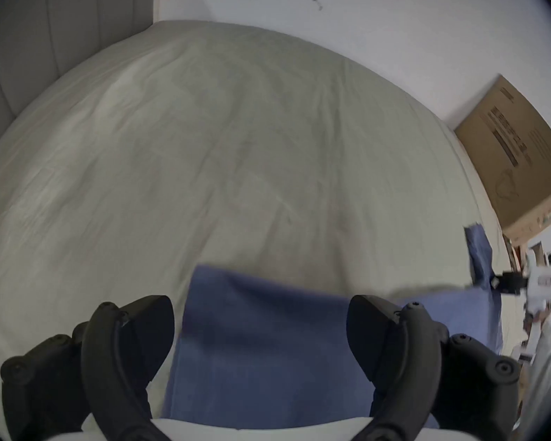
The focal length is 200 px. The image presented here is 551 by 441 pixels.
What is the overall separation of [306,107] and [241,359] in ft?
0.985

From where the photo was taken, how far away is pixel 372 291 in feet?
0.521

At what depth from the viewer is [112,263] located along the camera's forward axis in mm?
106

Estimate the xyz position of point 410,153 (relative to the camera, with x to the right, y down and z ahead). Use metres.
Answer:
(0.260, -0.122, 0.309)

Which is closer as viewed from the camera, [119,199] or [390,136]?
[119,199]

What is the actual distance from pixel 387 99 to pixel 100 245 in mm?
643

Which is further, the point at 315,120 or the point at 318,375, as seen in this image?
the point at 315,120

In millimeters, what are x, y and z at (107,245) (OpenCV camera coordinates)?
(-121, 20, 109)

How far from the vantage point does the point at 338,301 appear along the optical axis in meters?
0.145

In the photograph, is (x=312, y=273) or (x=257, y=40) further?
(x=257, y=40)

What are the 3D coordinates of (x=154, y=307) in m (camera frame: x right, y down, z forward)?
(-0.052, 0.039, 0.072)

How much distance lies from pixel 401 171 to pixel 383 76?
672mm

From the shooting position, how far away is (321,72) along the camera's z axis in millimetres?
361

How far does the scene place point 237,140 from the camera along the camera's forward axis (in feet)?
0.612

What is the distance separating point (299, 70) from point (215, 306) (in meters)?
0.428

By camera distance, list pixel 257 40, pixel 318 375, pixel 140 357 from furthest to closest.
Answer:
1. pixel 257 40
2. pixel 318 375
3. pixel 140 357

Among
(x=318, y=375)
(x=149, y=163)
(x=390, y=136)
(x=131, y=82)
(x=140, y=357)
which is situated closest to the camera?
(x=140, y=357)

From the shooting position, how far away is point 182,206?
14.1 cm

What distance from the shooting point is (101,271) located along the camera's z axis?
0.329ft

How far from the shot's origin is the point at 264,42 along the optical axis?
0.384m

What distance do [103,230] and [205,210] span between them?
8.4 centimetres

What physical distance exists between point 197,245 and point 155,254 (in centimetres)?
3.1

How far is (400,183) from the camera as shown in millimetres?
246
